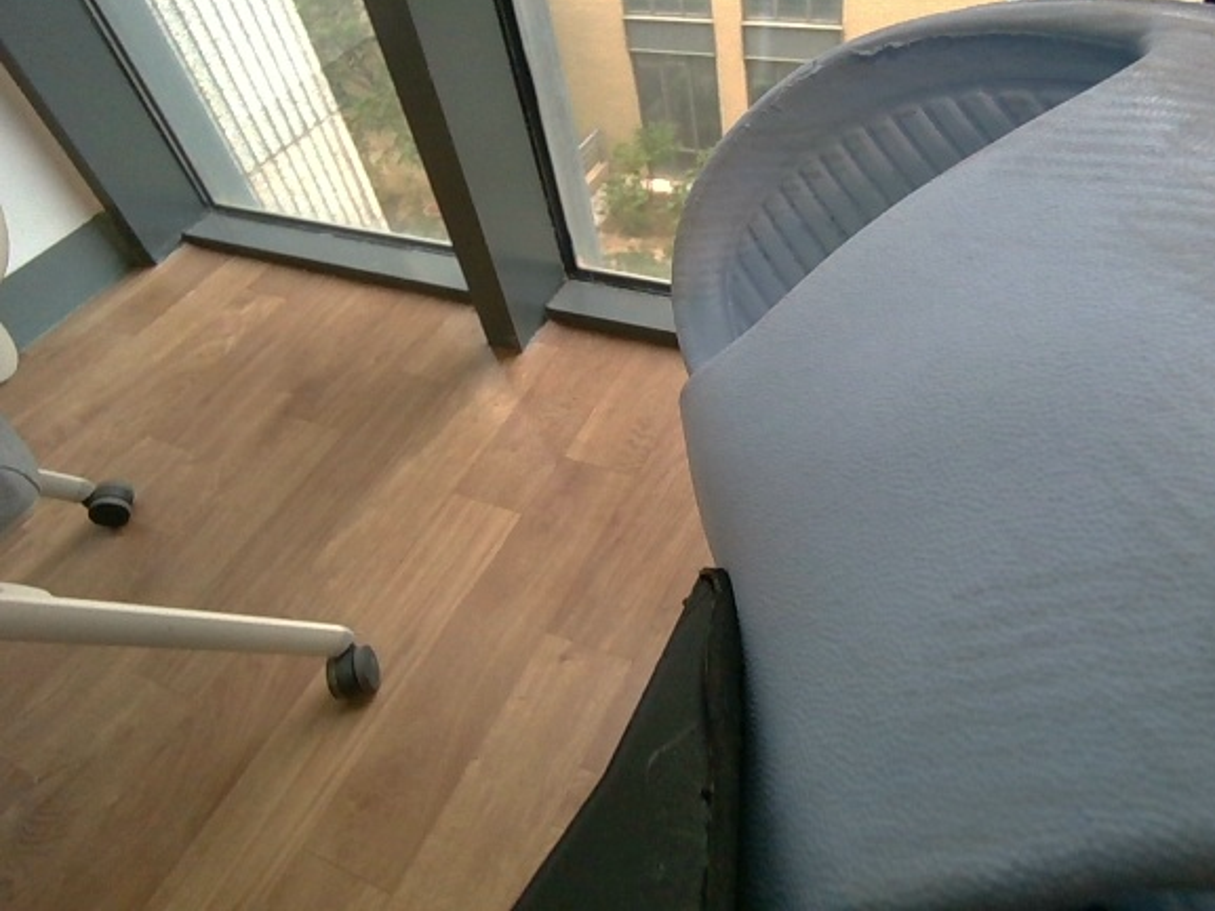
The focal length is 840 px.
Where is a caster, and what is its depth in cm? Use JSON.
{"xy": [352, 670], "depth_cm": 85.0}
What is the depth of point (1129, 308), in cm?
7.3
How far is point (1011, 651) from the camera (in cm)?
6.4
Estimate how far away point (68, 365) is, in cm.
138.1
